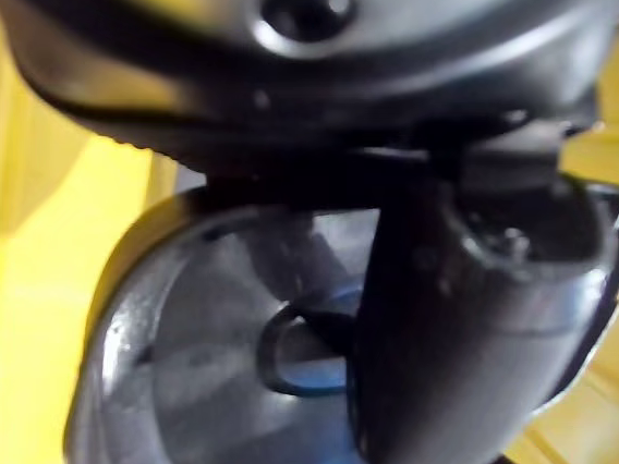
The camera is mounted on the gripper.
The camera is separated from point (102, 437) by 7 cm.
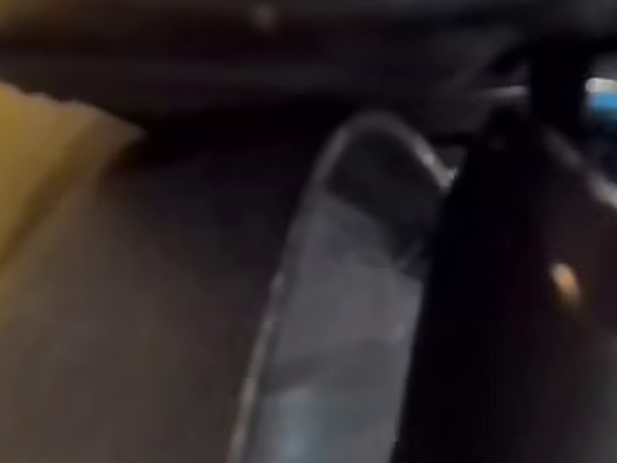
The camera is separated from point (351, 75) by 6 cm.
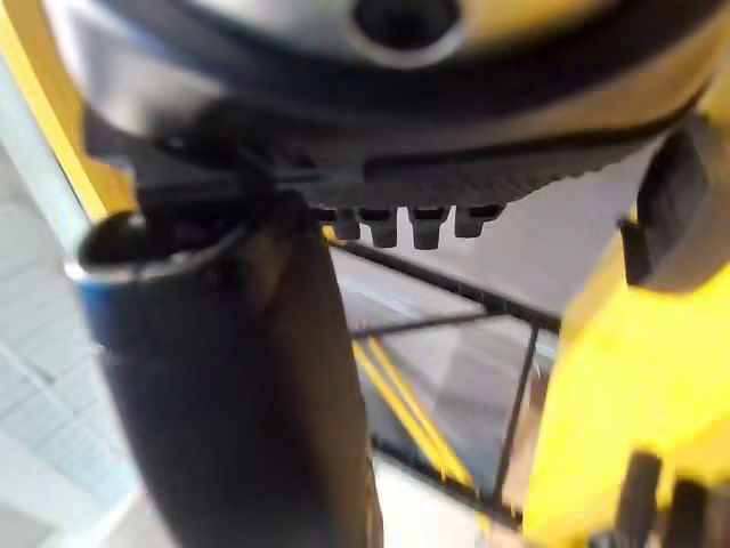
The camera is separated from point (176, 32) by 4 cm.
